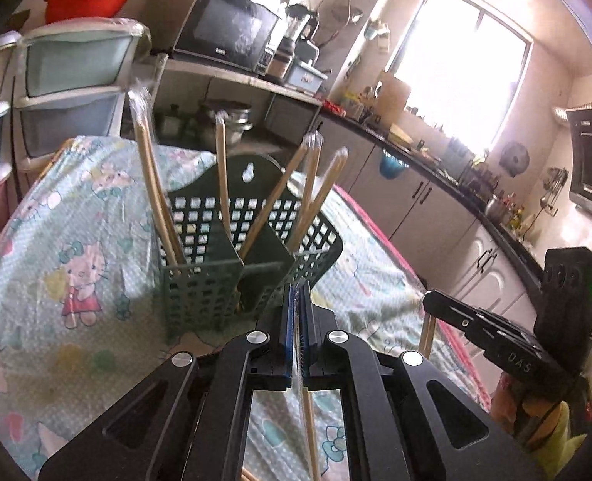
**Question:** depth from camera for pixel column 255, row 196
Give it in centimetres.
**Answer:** 23.2 cm.

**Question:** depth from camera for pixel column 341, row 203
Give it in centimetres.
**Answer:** 64.8 cm.

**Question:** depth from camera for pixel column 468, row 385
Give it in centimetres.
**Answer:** 28.8 cm.

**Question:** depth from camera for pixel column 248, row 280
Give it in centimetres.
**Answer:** 21.7 cm.

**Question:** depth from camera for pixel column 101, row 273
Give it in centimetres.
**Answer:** 20.3 cm.

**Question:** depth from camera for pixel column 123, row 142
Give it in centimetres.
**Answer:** 41.4 cm.

